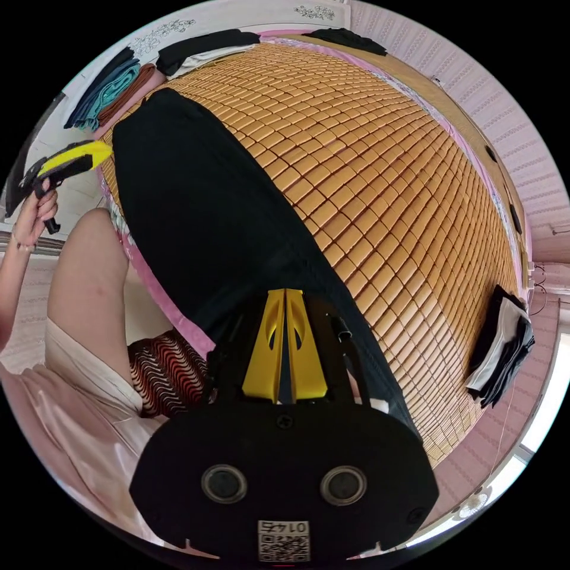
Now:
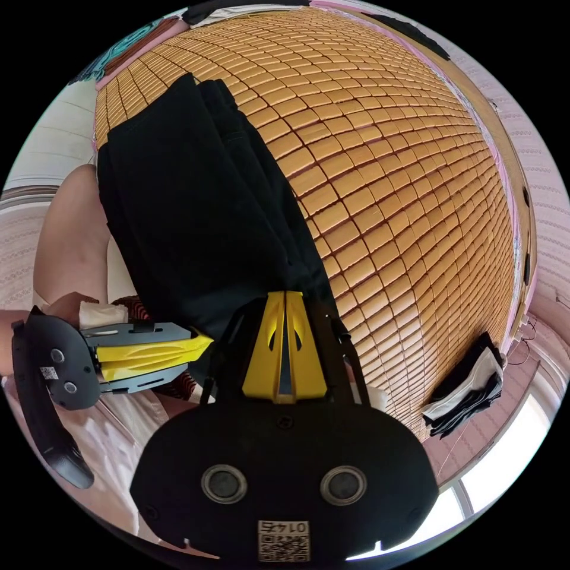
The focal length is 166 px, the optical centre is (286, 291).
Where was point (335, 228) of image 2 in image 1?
[329, 222]
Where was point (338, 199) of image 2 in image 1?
[326, 199]
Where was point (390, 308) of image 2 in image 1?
[398, 278]
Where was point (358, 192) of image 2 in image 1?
[339, 190]
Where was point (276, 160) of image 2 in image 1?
[271, 179]
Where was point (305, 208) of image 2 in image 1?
[302, 211]
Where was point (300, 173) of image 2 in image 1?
[291, 186]
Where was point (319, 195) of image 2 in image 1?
[310, 199]
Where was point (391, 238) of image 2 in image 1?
[377, 220]
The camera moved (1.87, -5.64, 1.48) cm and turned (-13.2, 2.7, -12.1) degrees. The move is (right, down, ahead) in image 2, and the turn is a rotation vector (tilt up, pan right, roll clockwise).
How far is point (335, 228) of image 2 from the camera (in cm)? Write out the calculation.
Match in image 1: (329, 222)
Lens distortion: small
With the camera's turn undone = (329, 222) rotated by (13.2, -2.7, 12.1) degrees = (345, 185)
Disparity in y = 185 - 228 = -43 px
Pixels from centre = 185 - 291 = -106 px
Depth = (focal length * move down - pixels from centre * move ahead) / disparity = (166 * (-5.64) - (-106) * 1.48) / (-43) = (-936.24 - (-156.88)) / (-43) = -779.36 / (-43) = 18.1 cm
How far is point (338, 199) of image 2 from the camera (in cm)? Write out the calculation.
Match in image 1: (326, 199)
Lens distortion: too large to triangulate
Depth by eye ~ 16.4 cm
